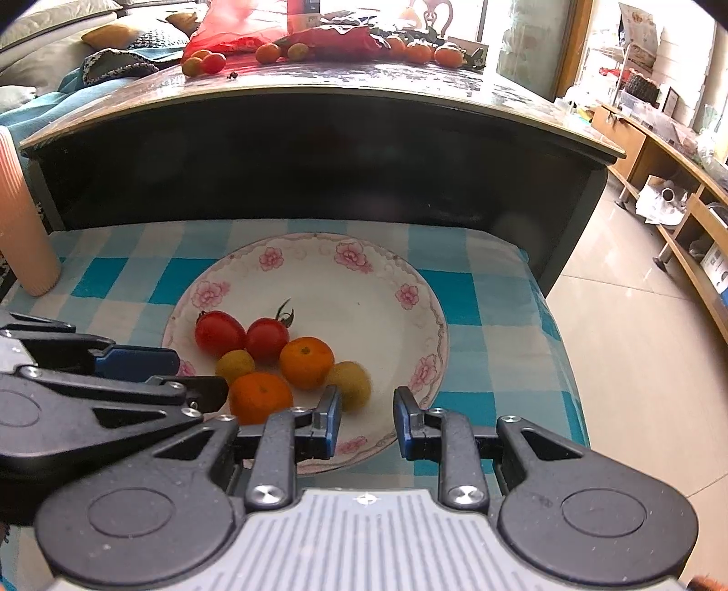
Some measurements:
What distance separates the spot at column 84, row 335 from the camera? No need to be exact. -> 5 inches
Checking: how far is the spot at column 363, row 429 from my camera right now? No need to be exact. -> 7 inches
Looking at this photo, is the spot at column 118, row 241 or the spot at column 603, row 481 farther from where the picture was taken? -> the spot at column 118, row 241
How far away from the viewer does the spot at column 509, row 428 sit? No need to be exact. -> 3 inches
